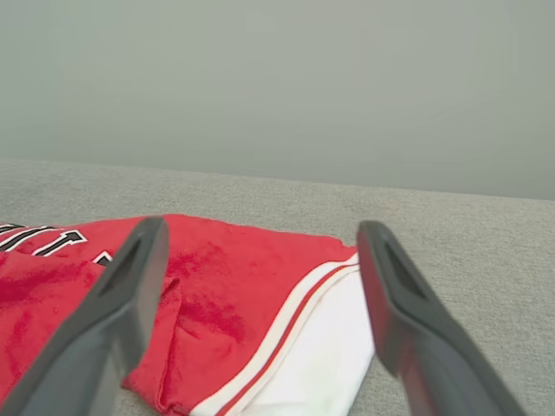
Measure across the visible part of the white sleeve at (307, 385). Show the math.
True size ≈ 3.9 cm
Opposite edges: (276, 370), (350, 406)
Size in pixels = √((350 − 276)² + (406 − 370)²) = 82 px
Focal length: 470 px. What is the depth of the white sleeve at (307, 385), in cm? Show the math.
Depth = focal length × true size / size in pixels = 470 × 3.9 / 82 = 22.4 cm
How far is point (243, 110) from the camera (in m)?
0.665
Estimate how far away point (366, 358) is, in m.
0.243
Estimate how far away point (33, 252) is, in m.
0.284
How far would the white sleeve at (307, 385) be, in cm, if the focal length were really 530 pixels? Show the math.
Depth = focal length × true size / size in pixels = 530 × 3.9 / 82 = 25.2 cm
